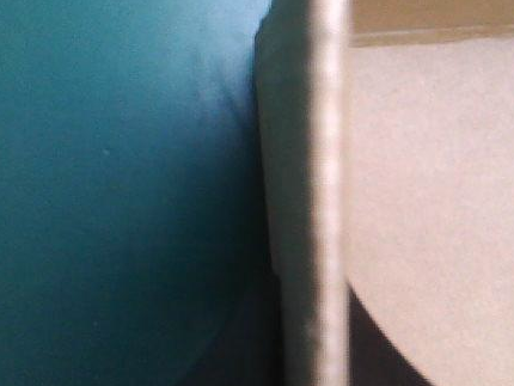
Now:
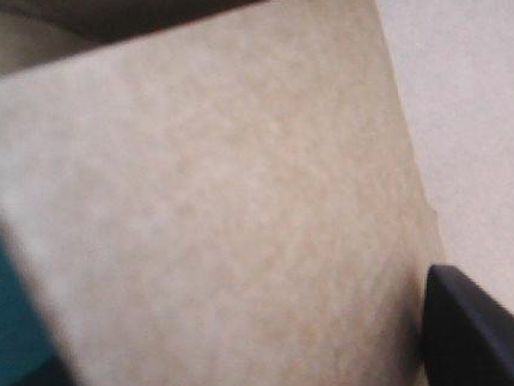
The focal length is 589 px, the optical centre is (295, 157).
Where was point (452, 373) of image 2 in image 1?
on the gripper
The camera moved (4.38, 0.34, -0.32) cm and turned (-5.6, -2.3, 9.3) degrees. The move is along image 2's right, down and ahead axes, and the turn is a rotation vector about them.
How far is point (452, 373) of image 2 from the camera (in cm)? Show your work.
Match in image 1: it moves with the camera, so can't triangulate
Depth ≈ 10.0 cm
